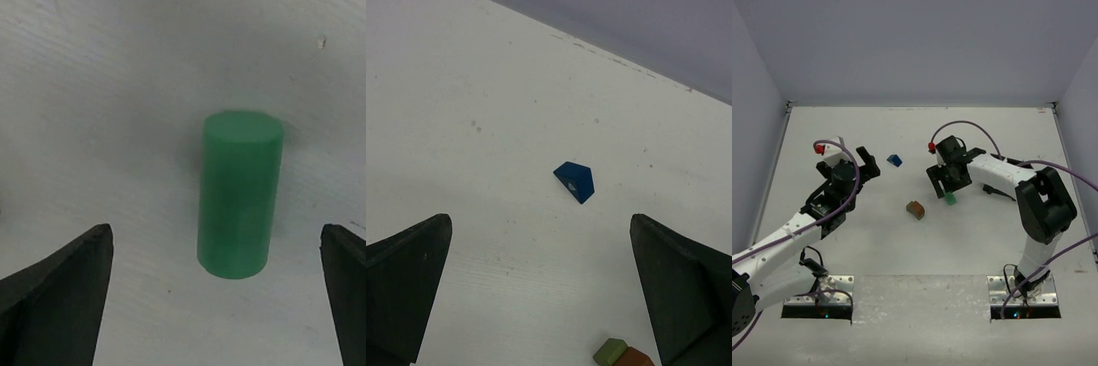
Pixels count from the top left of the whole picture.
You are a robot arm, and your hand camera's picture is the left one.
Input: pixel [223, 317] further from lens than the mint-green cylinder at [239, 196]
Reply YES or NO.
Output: YES
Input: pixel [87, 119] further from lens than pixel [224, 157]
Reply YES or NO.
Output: YES
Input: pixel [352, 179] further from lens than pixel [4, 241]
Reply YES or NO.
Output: NO
